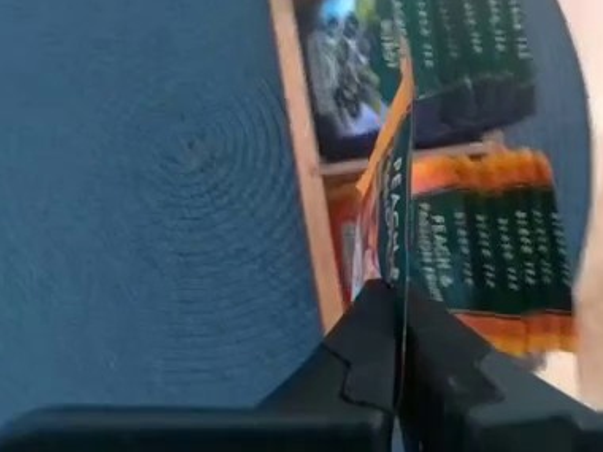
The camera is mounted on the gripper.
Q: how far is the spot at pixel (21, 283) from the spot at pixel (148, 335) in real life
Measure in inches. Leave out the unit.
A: 2.4
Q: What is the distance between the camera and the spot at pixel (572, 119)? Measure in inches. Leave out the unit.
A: 9.5
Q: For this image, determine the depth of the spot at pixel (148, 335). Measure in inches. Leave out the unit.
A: 9.2
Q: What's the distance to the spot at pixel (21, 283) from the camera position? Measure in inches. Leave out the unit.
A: 9.3
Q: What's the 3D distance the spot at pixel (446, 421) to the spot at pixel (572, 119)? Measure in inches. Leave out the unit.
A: 8.8
